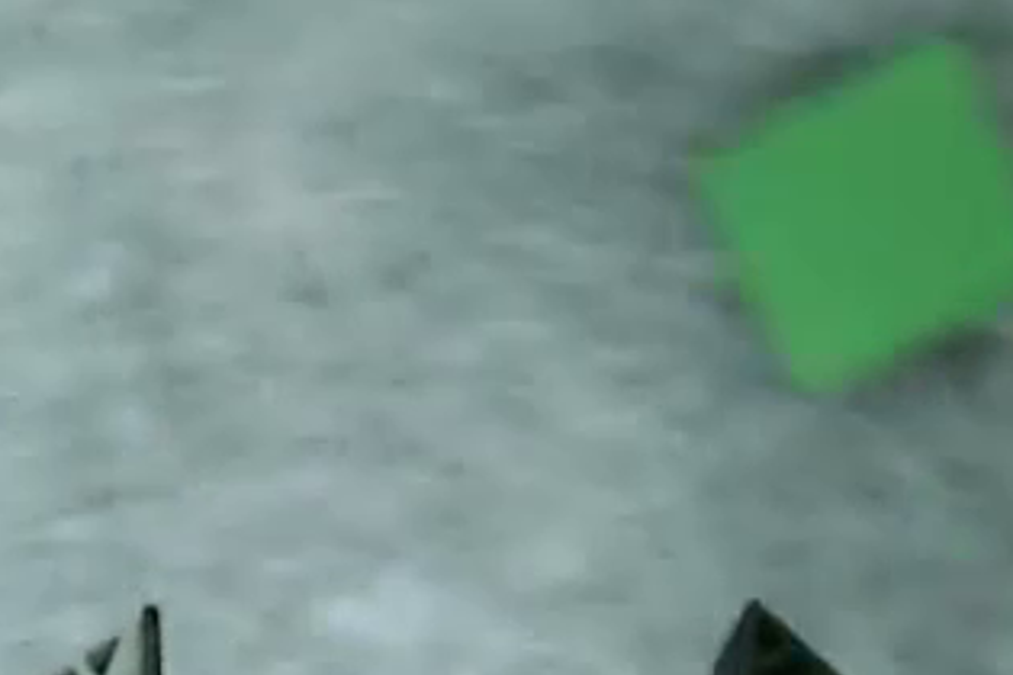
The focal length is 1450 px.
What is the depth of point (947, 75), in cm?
18.6
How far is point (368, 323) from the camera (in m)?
0.206
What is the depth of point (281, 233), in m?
0.205
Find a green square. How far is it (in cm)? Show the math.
Location: (876, 216)
Endpoints: (741, 277), (1012, 158)
Span in pixels = sqrt((1012 - 741)^2 + (277 - 158)^2) = 296 px
True span ≈ 3.7 cm
Distance = focal length * true span / span in pixels = 1450 * 3.7 / 296 = 18.1 cm
